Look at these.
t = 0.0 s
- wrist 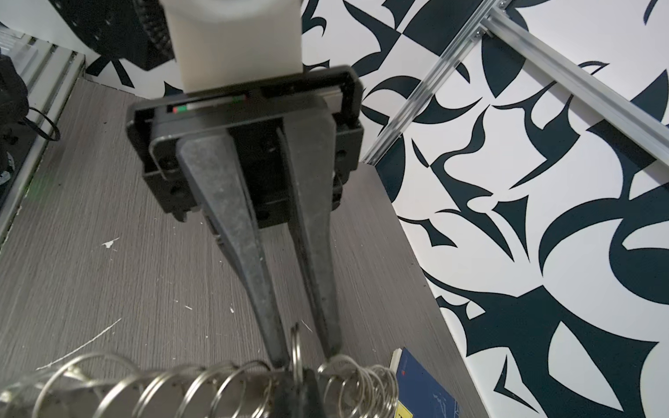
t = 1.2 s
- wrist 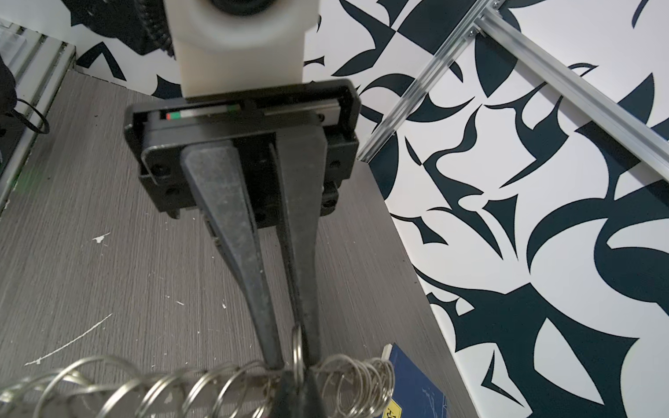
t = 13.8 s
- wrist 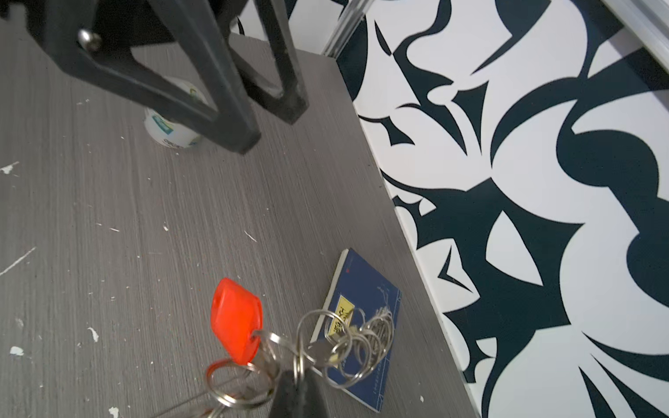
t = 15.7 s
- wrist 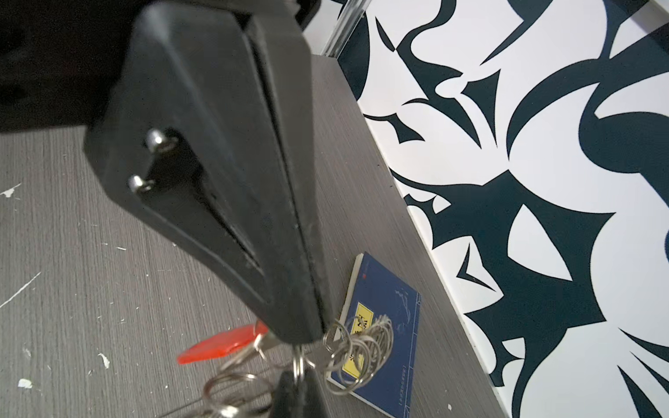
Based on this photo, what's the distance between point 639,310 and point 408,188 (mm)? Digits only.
370
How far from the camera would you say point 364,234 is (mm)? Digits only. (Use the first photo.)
661
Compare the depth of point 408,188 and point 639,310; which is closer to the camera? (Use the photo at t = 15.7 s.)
point 639,310
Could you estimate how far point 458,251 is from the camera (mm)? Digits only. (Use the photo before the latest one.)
583
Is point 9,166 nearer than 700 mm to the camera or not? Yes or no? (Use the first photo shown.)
Yes.
